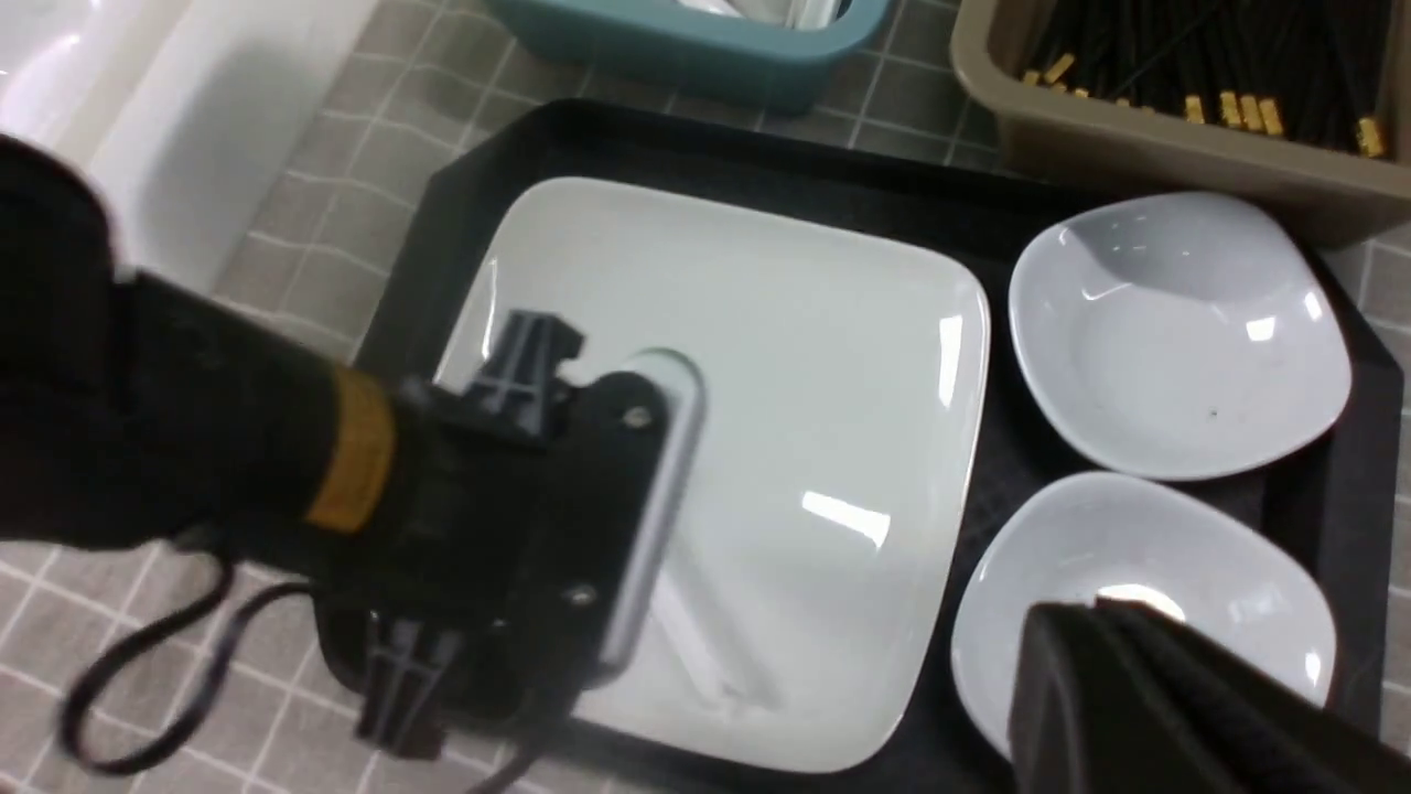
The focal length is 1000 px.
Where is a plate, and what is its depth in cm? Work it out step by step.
Location: (825, 321)
Edge pixels: (636, 735), (750, 210)
Apparent span = sqrt((750 - 636)^2 + (735 - 210)^2) = 537 px
Real span ≈ 24.0 cm
Depth = focal length * real span / apparent span = 1000 * 24.0 / 537 = 44.7 cm
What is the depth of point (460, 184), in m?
0.486
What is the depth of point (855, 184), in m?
0.482
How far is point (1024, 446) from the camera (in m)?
0.436
